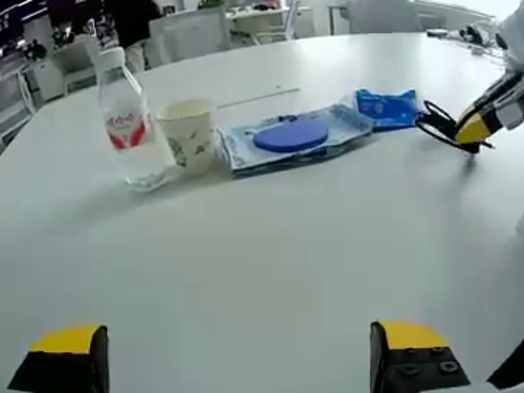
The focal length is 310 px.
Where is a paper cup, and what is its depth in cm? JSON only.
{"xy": [186, 122], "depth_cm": 33.8}
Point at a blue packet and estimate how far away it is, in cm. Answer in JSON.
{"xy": [392, 112], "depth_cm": 44.1}
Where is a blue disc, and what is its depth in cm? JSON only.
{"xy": [302, 134], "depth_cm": 41.3}
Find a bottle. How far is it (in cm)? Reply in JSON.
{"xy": [134, 137], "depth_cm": 33.0}
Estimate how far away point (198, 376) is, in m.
0.182
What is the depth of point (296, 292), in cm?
22.9
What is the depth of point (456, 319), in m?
0.174
